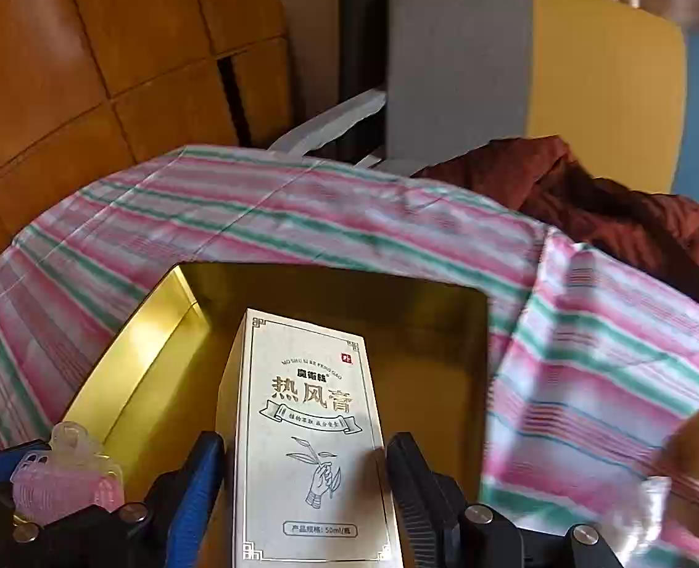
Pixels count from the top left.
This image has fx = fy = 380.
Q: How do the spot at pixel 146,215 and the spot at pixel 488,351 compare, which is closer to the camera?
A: spot at pixel 488,351
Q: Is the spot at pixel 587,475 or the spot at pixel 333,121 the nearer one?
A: spot at pixel 587,475
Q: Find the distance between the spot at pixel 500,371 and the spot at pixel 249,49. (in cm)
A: 124.9
